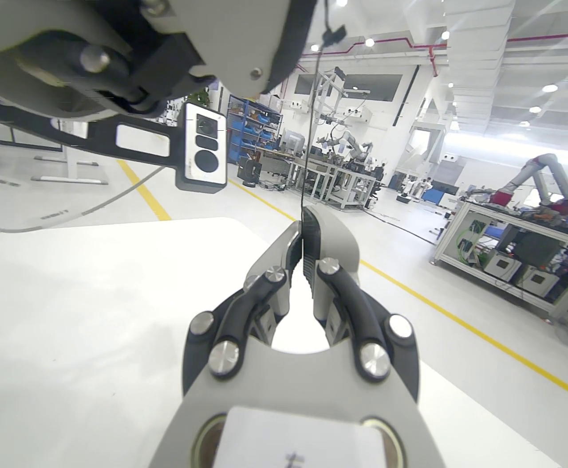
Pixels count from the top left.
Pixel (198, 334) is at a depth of 6 cm.
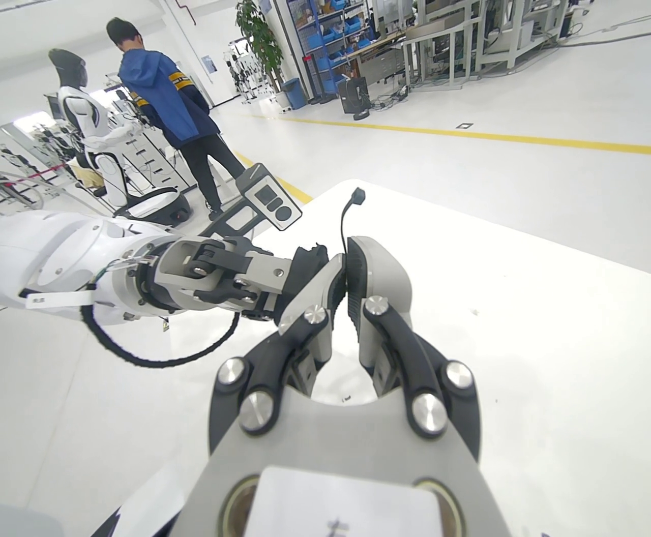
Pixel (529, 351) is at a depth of 27 cm.
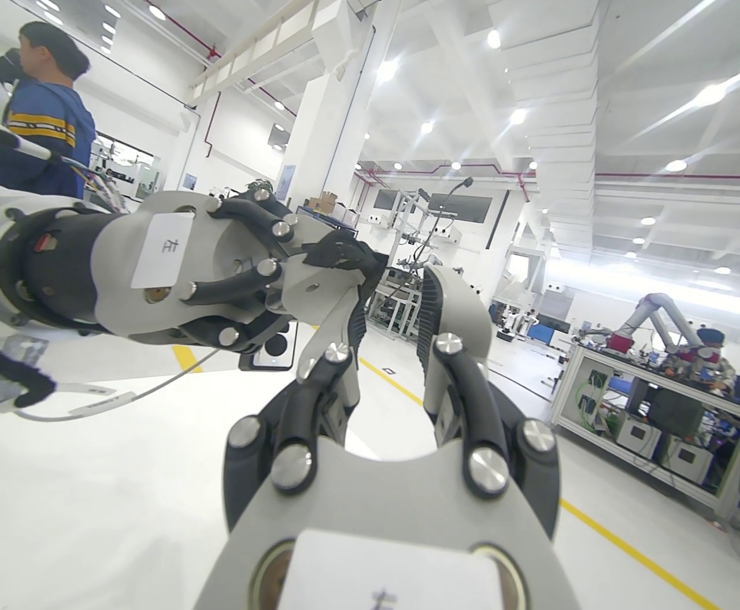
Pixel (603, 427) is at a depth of 246 cm.
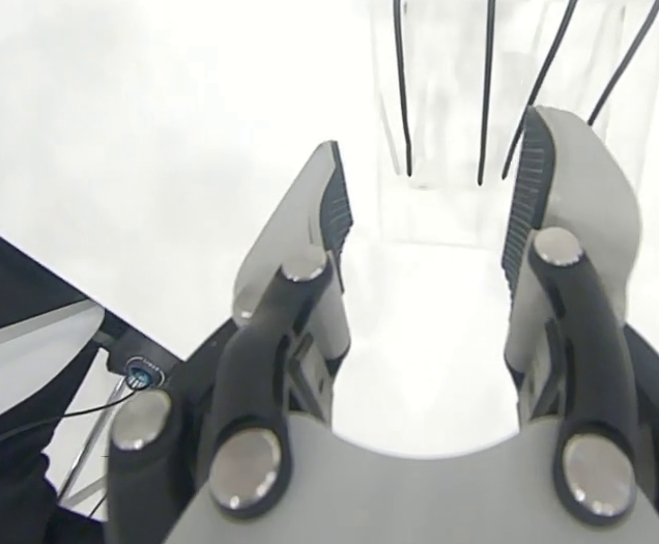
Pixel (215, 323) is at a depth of 30 cm.
